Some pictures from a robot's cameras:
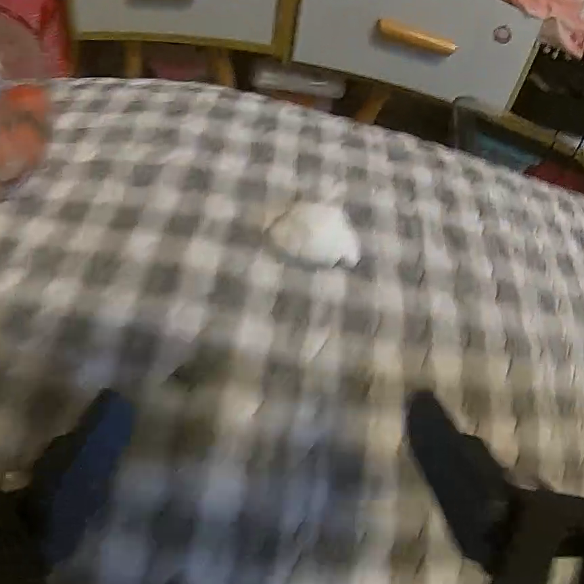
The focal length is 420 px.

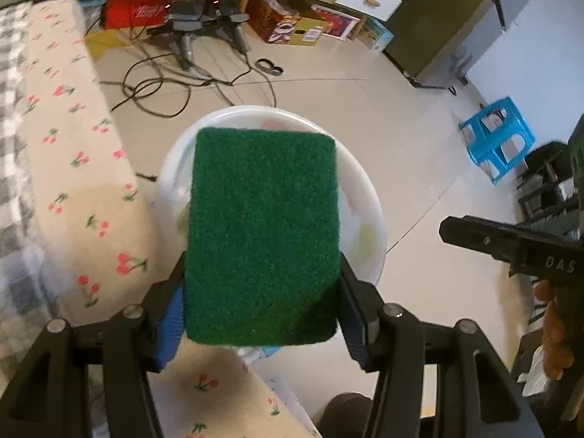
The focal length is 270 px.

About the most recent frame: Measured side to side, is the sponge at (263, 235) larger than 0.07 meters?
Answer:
No.
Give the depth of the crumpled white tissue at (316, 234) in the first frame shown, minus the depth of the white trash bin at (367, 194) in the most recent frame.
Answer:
-0.046 meters.
